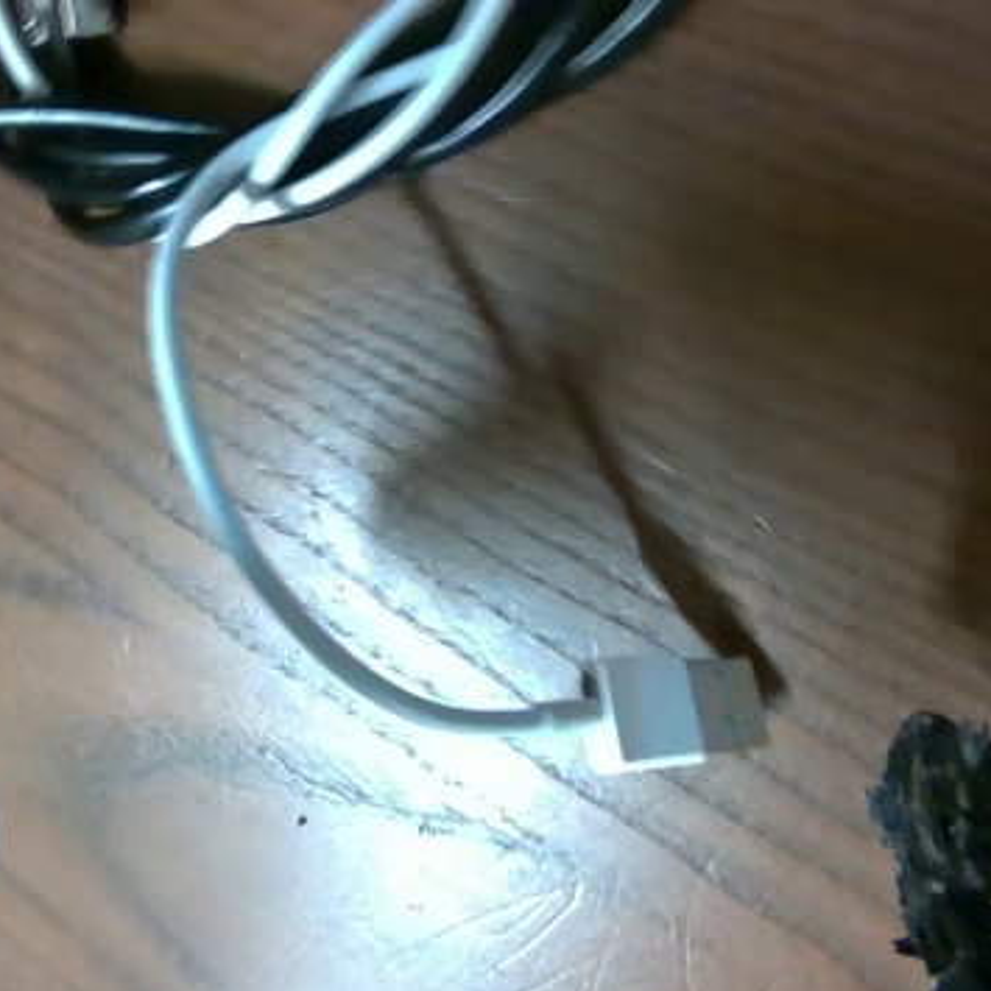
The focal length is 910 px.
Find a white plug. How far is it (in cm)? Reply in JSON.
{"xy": [682, 707], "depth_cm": 11.6}
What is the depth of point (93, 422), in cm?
15.0
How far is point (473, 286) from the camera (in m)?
0.123
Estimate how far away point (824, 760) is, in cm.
12.2
